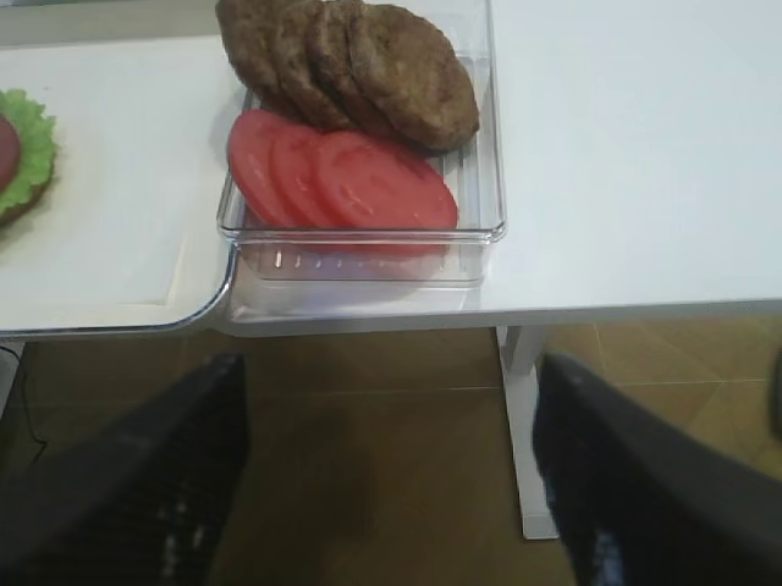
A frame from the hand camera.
Along the tool's pointing axis, how far past the tip is the lettuce (centimeters)? Digits only. Not visible? Then just say "not visible".
24.1
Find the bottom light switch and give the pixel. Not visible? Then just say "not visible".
not visible
